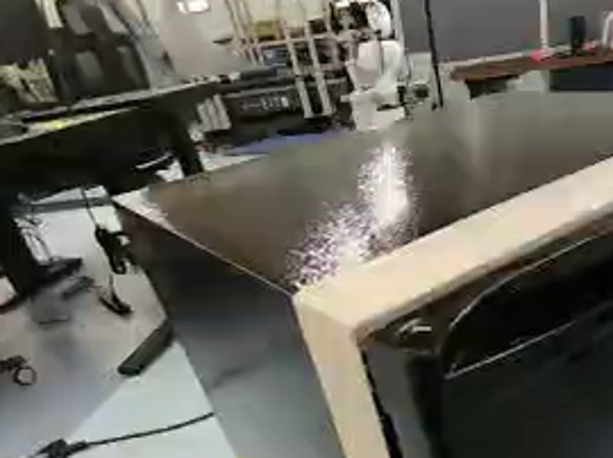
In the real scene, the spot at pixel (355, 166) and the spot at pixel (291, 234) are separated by 0.146 m, point to point.
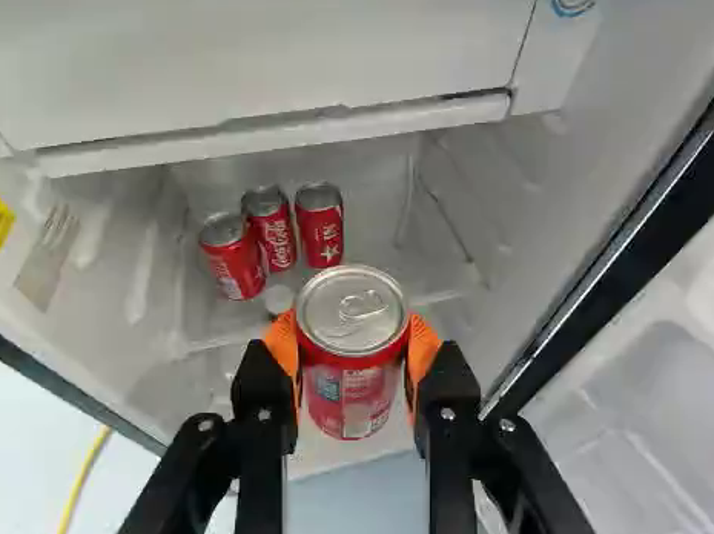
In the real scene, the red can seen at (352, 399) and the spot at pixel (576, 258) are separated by 0.264 m, point to point.
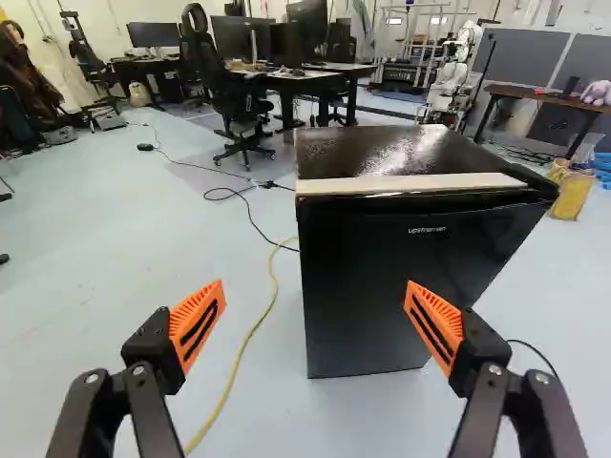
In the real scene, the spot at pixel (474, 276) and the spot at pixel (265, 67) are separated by 2.591 m, point to point.
